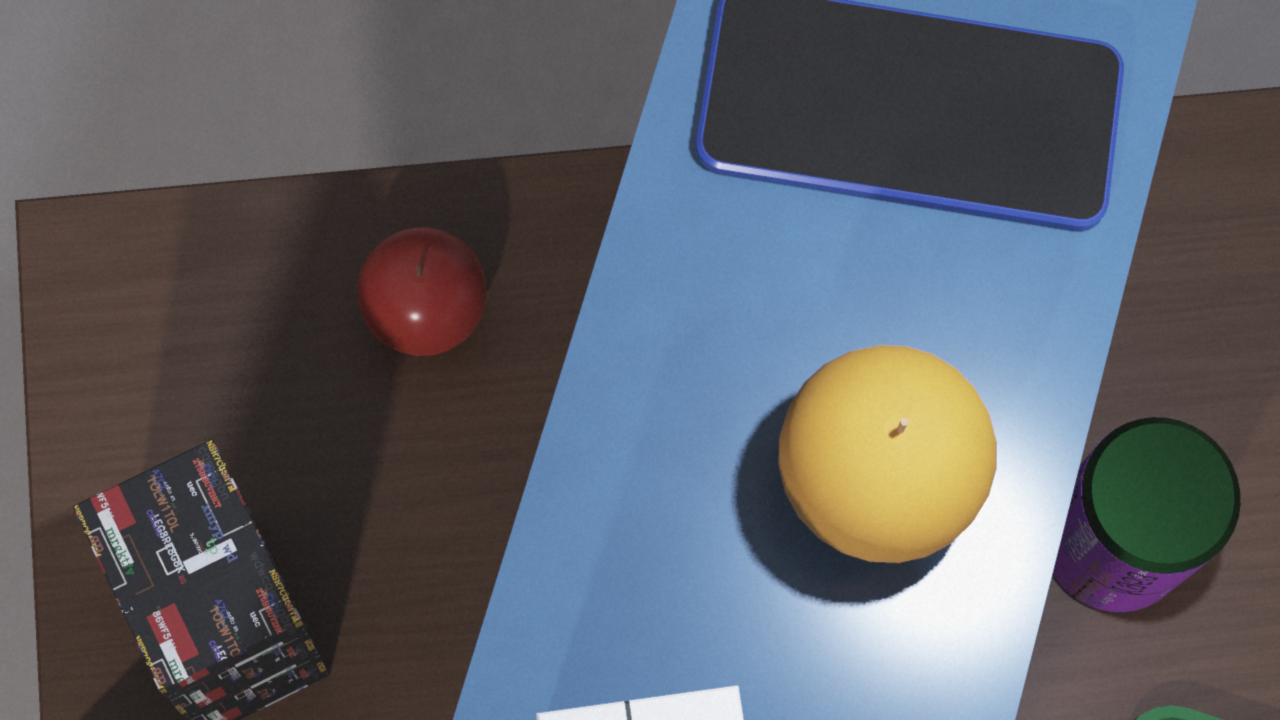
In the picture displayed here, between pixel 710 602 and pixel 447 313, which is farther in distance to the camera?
pixel 447 313

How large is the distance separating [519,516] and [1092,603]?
48.8cm

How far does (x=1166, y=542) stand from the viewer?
3.980 ft

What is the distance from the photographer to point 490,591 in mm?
1307

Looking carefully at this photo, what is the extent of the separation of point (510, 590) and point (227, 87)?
1.496 m

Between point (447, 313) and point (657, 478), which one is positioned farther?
point (447, 313)

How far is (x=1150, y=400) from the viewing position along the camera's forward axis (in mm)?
1345

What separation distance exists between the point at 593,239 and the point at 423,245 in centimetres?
10.3

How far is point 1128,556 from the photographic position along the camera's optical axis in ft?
3.977

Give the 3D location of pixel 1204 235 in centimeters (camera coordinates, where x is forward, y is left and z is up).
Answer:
(137.0, -29.2, 6.4)

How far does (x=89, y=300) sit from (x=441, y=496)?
205mm

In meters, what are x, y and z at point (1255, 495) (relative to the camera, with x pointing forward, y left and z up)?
(1.334, -0.310, -0.068)

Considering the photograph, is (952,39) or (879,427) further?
(952,39)

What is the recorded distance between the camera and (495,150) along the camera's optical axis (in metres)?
2.313

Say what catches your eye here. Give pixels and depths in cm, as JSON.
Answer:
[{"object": "box", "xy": [200, 588], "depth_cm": 114.3}, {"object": "phone", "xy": [913, 109], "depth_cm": 93.4}]

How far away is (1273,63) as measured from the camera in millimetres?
2360

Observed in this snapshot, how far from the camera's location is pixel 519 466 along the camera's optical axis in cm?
132.5

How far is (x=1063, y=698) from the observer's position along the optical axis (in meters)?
1.303
